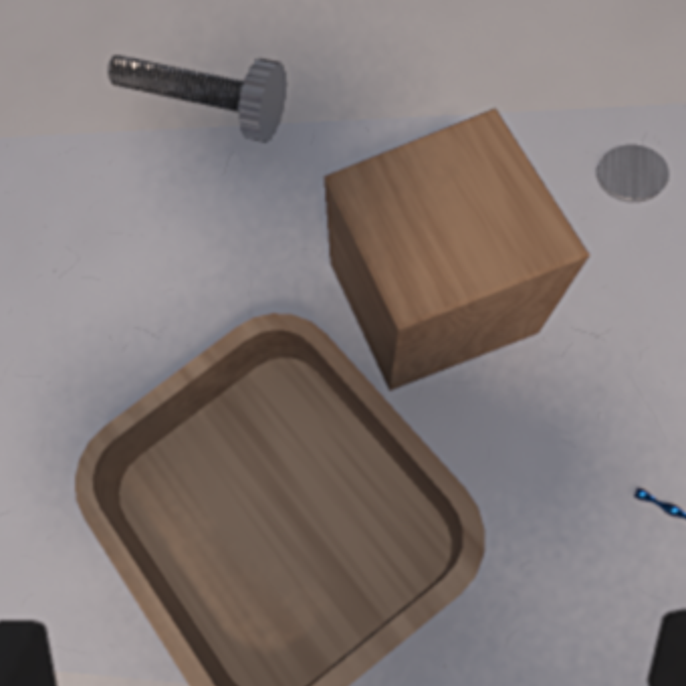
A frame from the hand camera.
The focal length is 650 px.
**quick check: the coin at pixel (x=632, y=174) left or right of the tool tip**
Pretty sure it's right.

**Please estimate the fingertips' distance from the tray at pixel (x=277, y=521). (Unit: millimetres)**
Around 119 millimetres to the tray at pixel (x=277, y=521).

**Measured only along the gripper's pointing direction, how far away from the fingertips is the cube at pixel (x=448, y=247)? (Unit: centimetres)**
About 10.8 centimetres.

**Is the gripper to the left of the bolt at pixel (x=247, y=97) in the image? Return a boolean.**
false

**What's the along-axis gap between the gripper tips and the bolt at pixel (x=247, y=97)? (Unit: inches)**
7.4 inches along the approach axis.

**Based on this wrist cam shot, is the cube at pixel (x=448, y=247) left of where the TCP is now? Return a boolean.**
false

